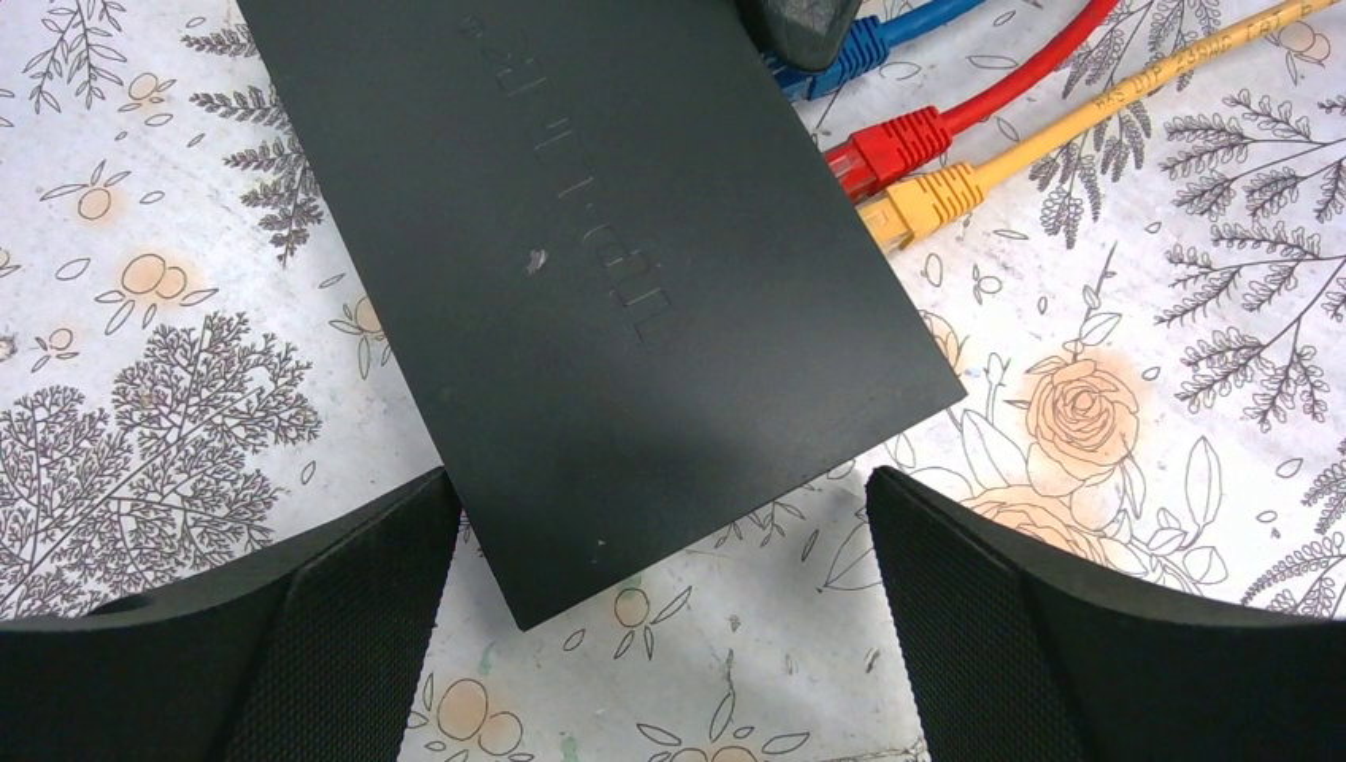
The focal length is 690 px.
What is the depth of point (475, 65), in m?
0.148
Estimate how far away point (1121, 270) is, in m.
0.167
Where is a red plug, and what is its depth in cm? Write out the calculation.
Position in the image: (894, 146)
Edges: (875, 124), (905, 174)
Span in pixels = √((905 − 875)² + (174 − 124)²) = 58 px
Actual span ≈ 1.4 cm
Depth = focal length × actual span ÷ span in pixels = 690 × 1.4 ÷ 58 = 16.7 cm
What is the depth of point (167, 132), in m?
0.175
